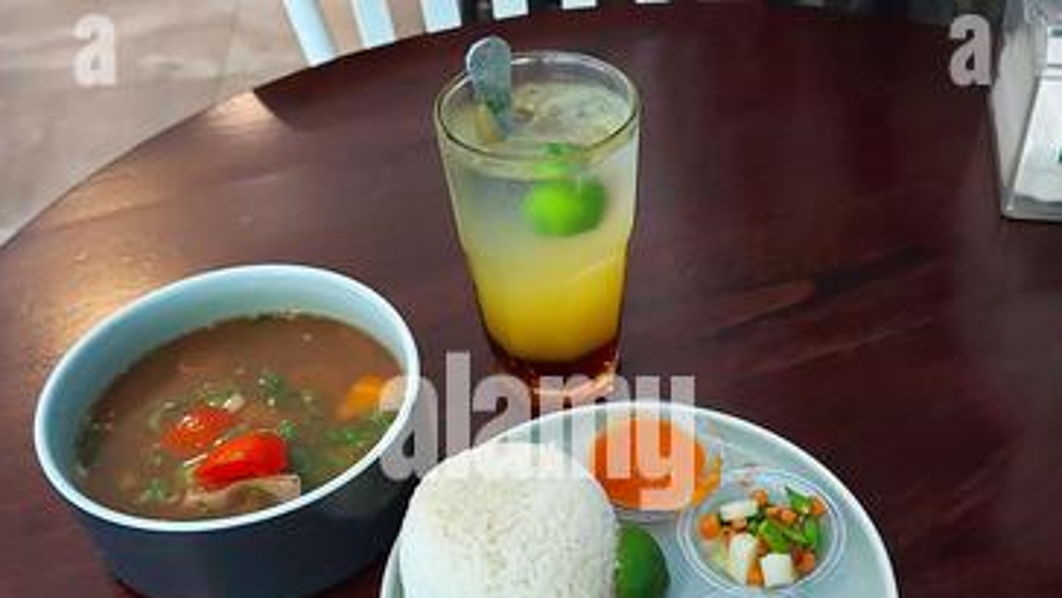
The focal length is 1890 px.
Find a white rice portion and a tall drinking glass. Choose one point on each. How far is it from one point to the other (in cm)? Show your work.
White rice portion: at (509, 549), depth ~ 78.9 cm
Tall drinking glass: at (547, 217), depth ~ 86.6 cm
Gap in the image plane ~ 15.0 cm
Depth gap = 86.6 - 78.9 = 7.7 cm
Total distance = sqrt(gap in the image plane**2 + depth gap**2) = sqrt(15.0**2 + 7.7**2) = 16.9 cm
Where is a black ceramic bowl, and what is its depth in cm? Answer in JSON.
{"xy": [252, 538], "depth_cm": 77.8}
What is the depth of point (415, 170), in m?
1.046
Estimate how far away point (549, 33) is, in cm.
111.4
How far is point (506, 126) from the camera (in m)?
0.898
